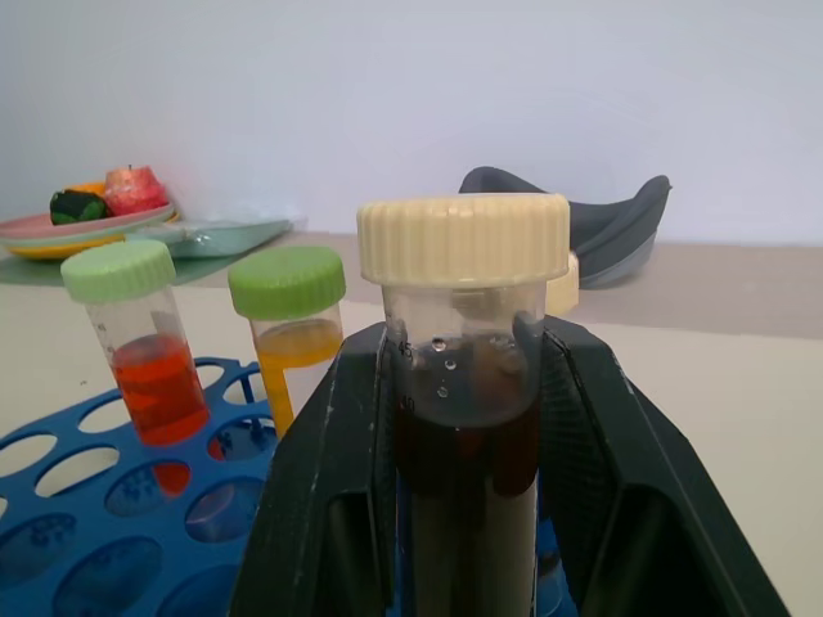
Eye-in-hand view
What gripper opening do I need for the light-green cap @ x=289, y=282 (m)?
about 0.031 meters
